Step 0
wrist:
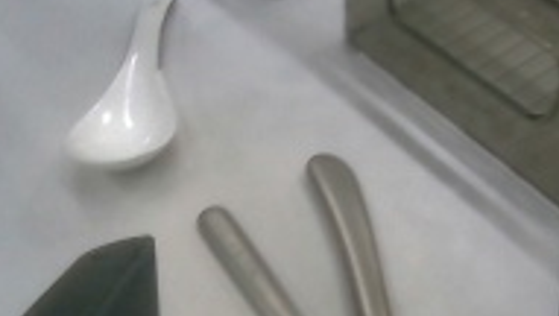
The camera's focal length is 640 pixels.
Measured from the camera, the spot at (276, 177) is 257 mm away.
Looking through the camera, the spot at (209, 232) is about 239 mm away.
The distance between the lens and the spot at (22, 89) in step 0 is 302 mm.
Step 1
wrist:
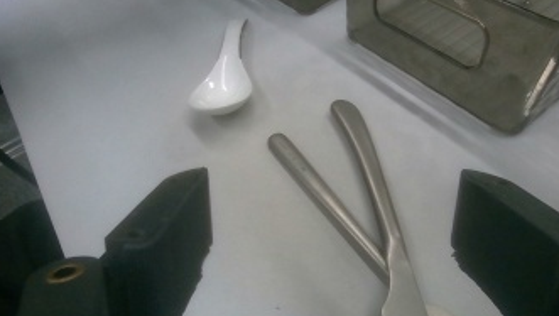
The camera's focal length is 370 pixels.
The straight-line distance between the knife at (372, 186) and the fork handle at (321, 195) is 29 mm.
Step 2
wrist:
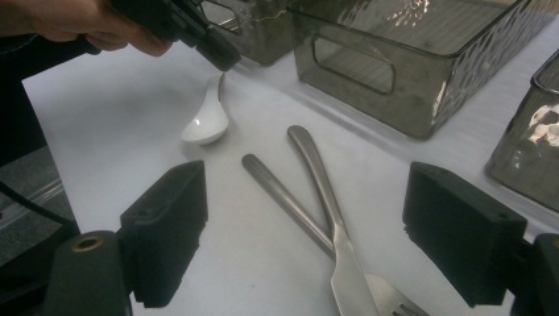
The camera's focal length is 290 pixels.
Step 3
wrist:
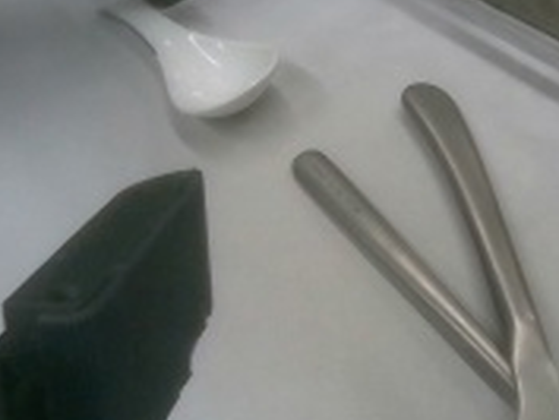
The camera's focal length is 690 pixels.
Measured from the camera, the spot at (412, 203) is 226 mm away.
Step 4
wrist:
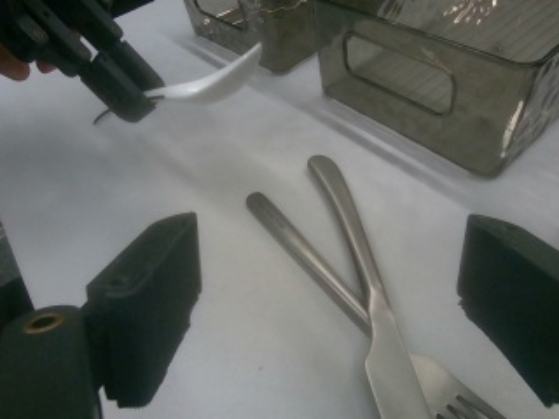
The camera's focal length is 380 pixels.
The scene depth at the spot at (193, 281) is 95 mm.
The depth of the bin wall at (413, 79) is 247 mm.
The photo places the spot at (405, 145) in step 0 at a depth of 265 mm.
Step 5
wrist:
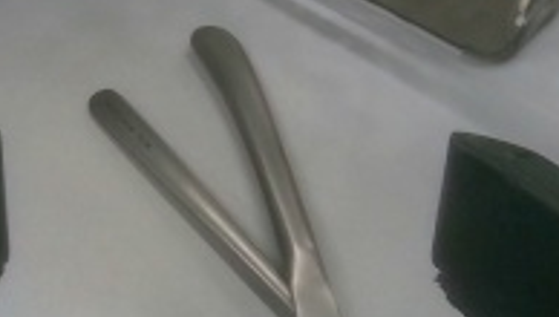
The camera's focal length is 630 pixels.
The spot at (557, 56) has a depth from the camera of 241 mm.
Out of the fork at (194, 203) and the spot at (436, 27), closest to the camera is the fork at (194, 203).
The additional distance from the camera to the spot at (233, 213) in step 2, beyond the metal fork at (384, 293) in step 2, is 55 mm.
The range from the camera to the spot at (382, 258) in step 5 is 196 mm.
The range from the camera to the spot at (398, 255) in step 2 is 176 mm.
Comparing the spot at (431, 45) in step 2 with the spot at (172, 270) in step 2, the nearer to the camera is the spot at (172, 270) in step 2.
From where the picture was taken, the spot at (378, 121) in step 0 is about 275 mm away.
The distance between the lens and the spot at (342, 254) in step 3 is 221 mm.
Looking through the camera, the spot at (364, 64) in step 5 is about 241 mm away.
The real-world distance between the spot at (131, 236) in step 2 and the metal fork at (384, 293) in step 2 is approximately 144 mm.
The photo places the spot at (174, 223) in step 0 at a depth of 245 mm.
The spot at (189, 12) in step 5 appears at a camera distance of 261 mm.
